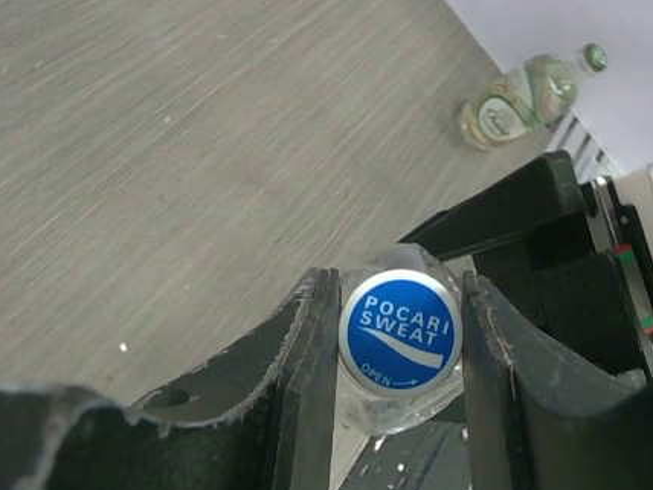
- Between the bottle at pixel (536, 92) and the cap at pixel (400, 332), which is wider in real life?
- the bottle
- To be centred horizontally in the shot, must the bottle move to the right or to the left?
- left
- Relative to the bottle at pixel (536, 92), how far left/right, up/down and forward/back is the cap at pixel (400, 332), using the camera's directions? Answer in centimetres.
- left 12.1 cm, down 13.6 cm and back 45.8 cm
